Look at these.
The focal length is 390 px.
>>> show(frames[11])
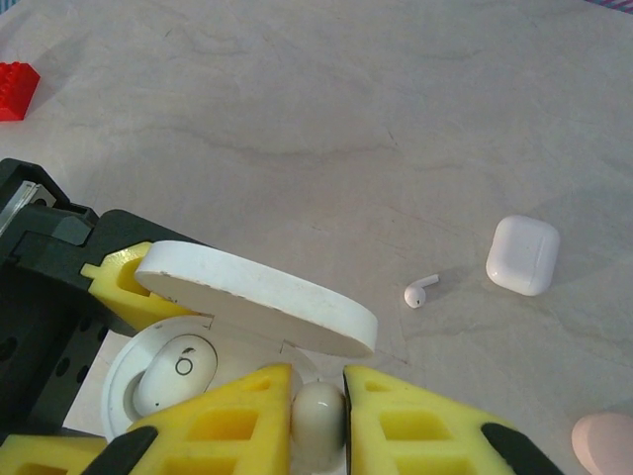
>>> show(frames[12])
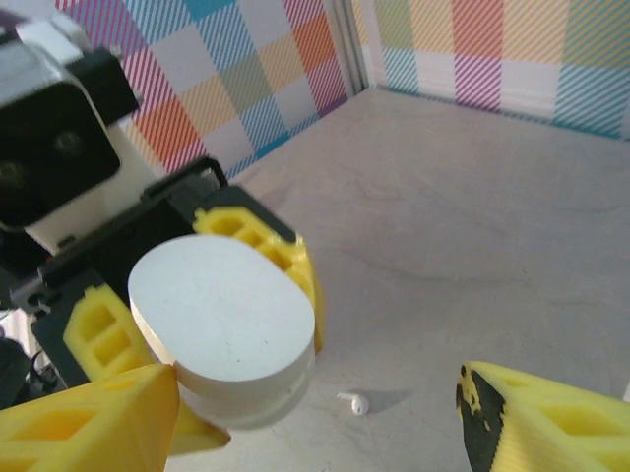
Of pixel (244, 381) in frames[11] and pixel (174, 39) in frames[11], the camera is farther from pixel (174, 39) in frames[11].
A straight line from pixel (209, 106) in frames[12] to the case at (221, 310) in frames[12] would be twenty-seven inches long.
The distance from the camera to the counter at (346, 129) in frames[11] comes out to fourteen inches.
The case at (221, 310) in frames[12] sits four inches from the camera.
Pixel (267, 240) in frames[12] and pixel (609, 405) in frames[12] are four inches apart.
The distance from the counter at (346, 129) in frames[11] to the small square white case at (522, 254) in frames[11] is seven inches.
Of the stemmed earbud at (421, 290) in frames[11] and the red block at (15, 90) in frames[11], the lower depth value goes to the stemmed earbud.
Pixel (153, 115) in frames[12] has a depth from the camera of twenty-six inches.
